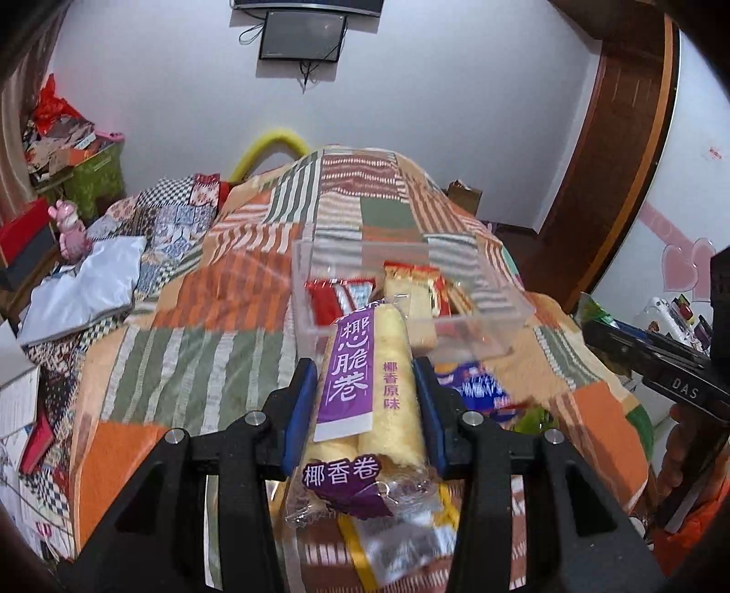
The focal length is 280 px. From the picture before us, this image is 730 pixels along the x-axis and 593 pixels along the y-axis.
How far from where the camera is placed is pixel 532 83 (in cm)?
124.8

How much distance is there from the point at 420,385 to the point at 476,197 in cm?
159.3

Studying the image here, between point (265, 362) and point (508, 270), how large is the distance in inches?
20.63

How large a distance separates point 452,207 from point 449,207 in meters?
0.02

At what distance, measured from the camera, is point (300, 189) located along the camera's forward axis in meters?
0.56

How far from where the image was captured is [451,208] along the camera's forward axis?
64.1cm

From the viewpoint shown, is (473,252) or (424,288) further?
(473,252)

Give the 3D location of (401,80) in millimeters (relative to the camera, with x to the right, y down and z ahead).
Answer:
(192, -1175, 1206)

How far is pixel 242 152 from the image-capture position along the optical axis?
1.30 meters

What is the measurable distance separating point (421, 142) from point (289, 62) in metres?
0.90

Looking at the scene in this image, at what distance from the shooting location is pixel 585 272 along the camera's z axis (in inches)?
63.99

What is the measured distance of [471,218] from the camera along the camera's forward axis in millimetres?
628

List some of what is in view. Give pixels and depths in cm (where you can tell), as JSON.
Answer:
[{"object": "patchwork quilt", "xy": [182, 319], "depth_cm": 27.2}, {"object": "blue snack bag", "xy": [478, 387], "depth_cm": 20.6}, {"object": "pink toy", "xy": [70, 232]}, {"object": "clear plastic box", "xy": [483, 319]}, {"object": "wooden door", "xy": [616, 160]}]

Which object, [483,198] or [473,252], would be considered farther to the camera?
[483,198]

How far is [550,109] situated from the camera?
4.573ft

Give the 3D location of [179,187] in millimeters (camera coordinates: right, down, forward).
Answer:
(-648, -372, 766)

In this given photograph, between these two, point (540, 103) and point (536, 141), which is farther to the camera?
point (536, 141)

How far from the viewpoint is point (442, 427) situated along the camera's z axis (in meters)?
0.07
